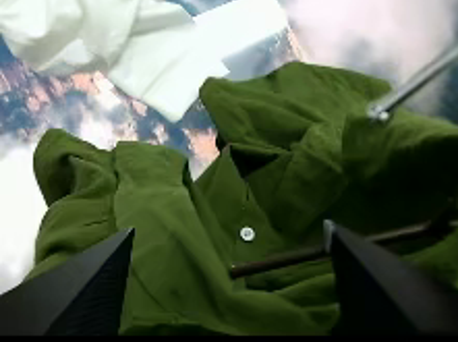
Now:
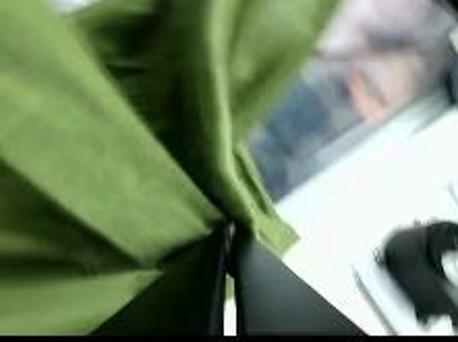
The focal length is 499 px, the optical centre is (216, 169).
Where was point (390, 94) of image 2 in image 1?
out of view
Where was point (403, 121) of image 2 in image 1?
out of view
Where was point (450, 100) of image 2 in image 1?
out of view
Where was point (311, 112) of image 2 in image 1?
out of view
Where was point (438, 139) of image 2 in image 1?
out of view
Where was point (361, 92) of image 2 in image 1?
out of view
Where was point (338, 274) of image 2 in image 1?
out of view
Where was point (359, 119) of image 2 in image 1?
out of view
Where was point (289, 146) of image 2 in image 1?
out of view
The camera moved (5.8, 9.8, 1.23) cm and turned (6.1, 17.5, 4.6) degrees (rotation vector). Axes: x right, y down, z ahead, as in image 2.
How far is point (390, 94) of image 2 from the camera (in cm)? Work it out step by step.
Same point in image 1: out of view, so can't triangulate
Depth ≈ 81.9 cm
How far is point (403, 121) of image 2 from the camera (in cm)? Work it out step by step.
Same point in image 1: out of view, so can't triangulate
Depth ≈ 81.3 cm
